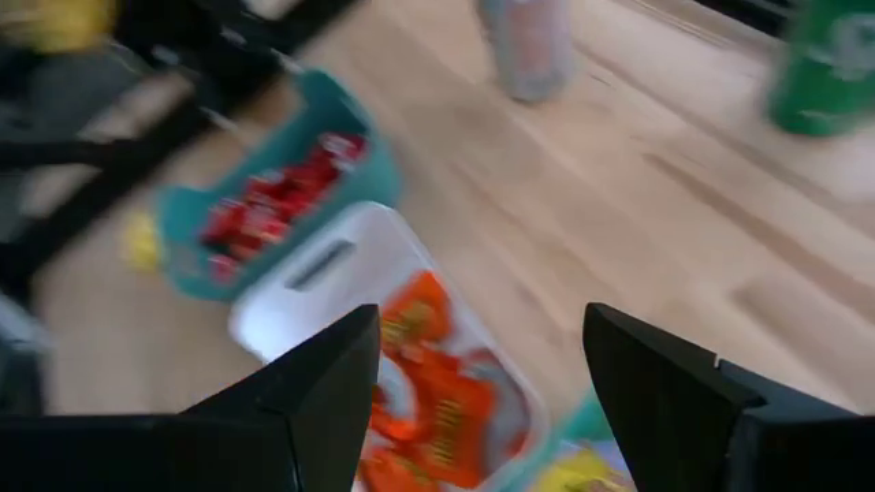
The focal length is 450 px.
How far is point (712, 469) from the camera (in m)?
0.063
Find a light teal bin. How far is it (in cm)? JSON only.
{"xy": [332, 114], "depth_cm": 42.5}
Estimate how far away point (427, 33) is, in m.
0.483
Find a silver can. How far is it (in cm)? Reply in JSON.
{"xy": [527, 33], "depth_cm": 32.9}
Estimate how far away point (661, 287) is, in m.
0.303
